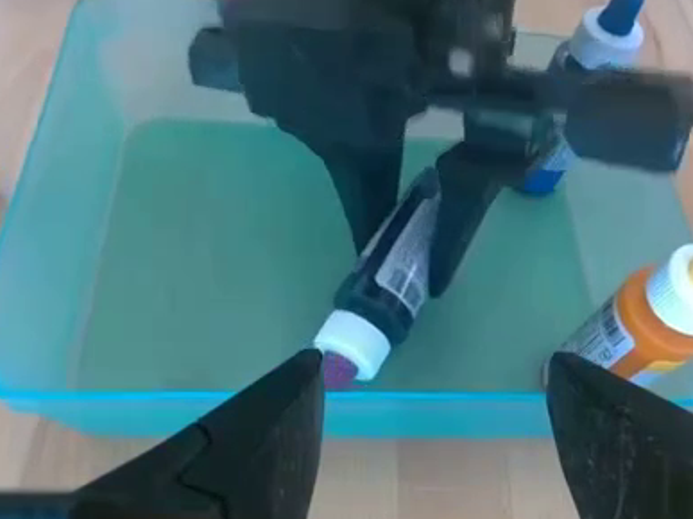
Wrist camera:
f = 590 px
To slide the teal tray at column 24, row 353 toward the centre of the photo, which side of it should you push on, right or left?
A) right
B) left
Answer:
B
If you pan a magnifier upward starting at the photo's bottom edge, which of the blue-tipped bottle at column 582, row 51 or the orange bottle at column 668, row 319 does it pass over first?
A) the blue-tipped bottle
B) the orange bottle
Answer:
B
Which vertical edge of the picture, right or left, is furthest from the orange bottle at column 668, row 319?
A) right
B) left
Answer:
B
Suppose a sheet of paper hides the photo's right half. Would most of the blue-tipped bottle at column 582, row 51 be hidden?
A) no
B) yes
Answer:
B
